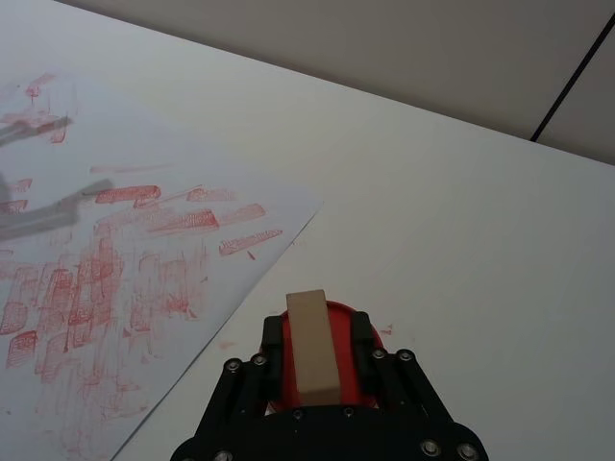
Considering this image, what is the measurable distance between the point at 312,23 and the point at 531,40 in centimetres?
17.3

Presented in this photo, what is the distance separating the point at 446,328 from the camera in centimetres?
21.5

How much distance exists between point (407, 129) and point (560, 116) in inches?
4.71

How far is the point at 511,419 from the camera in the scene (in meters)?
0.19

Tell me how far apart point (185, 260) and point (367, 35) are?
23.8cm

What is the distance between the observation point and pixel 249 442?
0.10m

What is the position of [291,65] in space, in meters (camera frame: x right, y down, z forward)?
(-0.014, -0.161, 0.369)

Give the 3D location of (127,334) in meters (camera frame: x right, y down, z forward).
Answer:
(-0.095, 0.055, 0.199)

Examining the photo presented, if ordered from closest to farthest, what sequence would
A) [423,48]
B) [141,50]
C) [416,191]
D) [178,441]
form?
[178,441]
[416,191]
[423,48]
[141,50]

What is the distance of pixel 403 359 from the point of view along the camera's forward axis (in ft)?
0.47

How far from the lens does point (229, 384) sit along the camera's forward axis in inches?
5.33

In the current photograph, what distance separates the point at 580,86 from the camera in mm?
279

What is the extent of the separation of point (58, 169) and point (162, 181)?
75 millimetres

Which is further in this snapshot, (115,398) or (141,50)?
(141,50)

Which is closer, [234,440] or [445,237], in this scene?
[234,440]

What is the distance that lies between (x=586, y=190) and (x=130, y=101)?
37.4 centimetres

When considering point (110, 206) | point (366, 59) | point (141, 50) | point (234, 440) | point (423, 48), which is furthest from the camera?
point (141, 50)

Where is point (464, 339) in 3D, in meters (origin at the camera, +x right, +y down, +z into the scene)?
(0.089, 0.061, 0.211)

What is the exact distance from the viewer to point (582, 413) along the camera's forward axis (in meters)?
0.19

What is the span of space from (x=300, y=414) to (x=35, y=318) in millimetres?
170

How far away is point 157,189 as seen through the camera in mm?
263

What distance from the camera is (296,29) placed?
1.107 feet
